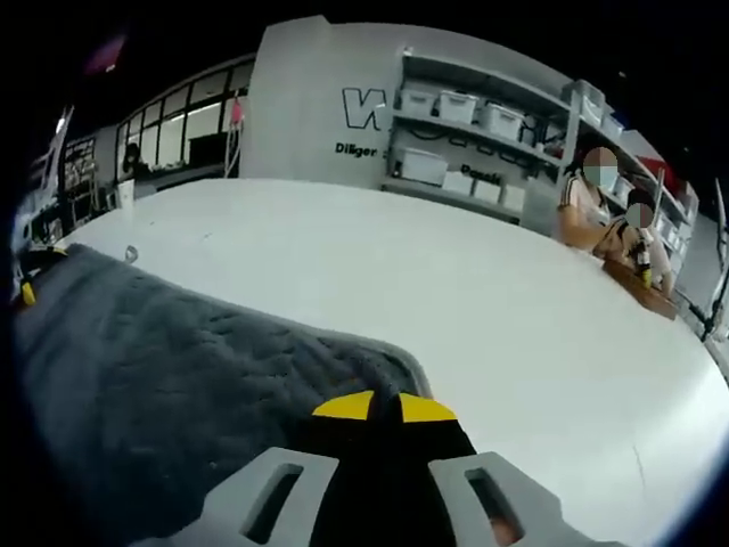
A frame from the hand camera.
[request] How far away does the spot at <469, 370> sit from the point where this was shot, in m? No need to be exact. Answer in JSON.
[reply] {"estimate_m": 0.15}
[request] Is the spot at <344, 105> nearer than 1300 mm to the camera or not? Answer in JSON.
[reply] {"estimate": false}
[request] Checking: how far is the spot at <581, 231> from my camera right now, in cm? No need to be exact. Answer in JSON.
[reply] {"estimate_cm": 68}
